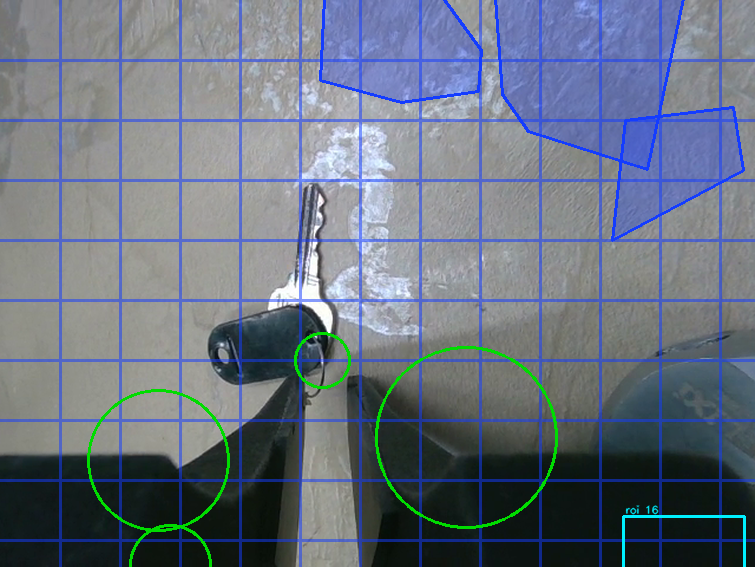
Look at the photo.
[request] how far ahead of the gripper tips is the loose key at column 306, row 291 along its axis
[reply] 2.6cm.
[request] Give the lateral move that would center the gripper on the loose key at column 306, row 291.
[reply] Left 0.7cm.
